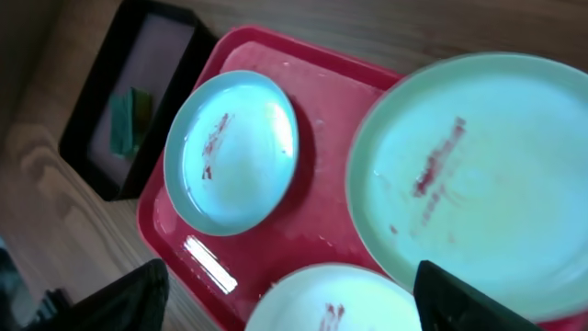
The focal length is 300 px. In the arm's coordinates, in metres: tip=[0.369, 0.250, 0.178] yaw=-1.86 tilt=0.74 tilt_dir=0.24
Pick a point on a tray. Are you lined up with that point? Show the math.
Tray: pixel (322, 92)
Spot straight below the gripper: (379, 242)
Offset right in the image ≈ -0.053 m
Offset up in the image ≈ 0.149 m
Image right, in the arm's axes = (cos(yaw), sin(yaw)) = (cos(-1.86), sin(-1.86)) = (-0.285, -0.958)
Image up, in the arm's axes = (-sin(yaw), cos(yaw)) = (0.958, -0.285)
Move = offset right · image right + offset up · image up = -0.053 · (-0.285, -0.958) + 0.149 · (0.958, -0.285) = (0.158, 0.008) m
Goal = tip + move = (0.369, 0.250) + (0.158, 0.008) = (0.527, 0.258) m
Length of the move = √(0.158² + 0.008²) = 0.158 m
Lined up (within 0.02 m)? 0.158 ≥ 0.02, so no
